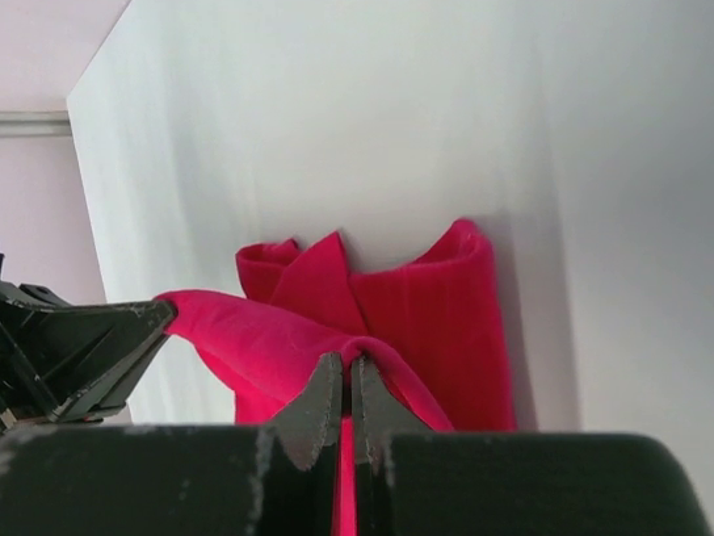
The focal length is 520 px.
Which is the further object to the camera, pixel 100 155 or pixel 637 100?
pixel 100 155

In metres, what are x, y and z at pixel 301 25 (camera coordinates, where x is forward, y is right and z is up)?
(0.269, -0.029, 0.126)

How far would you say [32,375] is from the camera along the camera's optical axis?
28.3cm

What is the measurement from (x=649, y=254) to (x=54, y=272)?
0.81 meters

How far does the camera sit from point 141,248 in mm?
559

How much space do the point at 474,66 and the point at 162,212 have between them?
1.218 ft

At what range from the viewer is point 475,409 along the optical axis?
21.4 cm

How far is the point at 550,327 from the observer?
0.19 metres

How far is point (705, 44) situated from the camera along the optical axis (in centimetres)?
13.9

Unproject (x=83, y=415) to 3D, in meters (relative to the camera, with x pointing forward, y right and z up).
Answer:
(0.304, -0.165, -0.089)

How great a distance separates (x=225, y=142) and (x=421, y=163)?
0.19m

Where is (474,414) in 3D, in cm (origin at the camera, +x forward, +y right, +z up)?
(21.5, 4.9, -6.2)

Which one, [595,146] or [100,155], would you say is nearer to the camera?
[595,146]

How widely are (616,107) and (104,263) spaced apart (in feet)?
2.33

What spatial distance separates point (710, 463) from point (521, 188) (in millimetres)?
109

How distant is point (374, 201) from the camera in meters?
0.25

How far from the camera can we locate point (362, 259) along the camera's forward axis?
0.27m

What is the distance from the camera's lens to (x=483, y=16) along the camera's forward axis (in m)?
0.19

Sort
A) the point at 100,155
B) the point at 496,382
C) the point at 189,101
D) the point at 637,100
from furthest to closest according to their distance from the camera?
the point at 100,155 → the point at 189,101 → the point at 496,382 → the point at 637,100

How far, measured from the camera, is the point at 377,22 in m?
0.23

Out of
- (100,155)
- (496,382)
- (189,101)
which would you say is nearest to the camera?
(496,382)

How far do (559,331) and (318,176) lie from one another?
15.4cm

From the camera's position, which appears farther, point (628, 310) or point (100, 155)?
point (100, 155)
